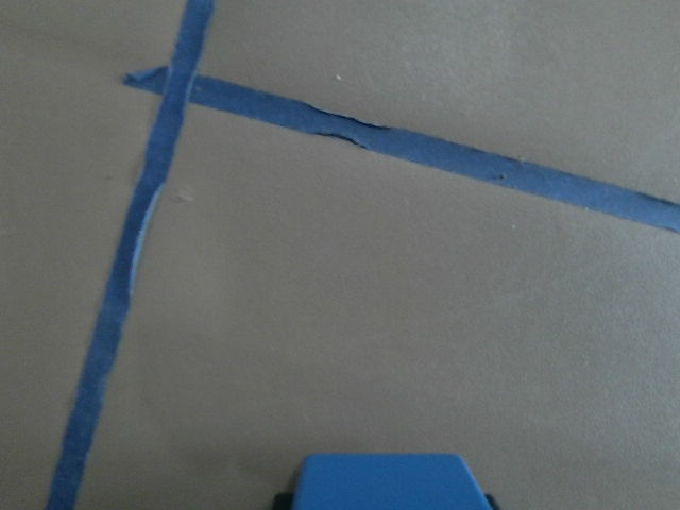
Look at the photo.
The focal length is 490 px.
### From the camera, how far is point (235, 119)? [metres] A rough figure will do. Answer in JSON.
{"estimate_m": 0.17}

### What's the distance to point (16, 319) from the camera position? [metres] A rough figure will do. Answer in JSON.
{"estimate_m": 0.16}

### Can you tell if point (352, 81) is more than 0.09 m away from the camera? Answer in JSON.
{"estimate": true}

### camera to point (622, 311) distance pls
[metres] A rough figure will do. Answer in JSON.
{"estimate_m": 0.17}

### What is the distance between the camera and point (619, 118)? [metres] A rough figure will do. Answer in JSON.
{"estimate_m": 0.17}

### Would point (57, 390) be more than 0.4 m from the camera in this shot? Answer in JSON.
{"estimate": false}

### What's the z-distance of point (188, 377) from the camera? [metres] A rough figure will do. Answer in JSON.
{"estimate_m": 0.16}

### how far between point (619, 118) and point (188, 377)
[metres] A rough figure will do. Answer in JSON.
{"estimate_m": 0.17}

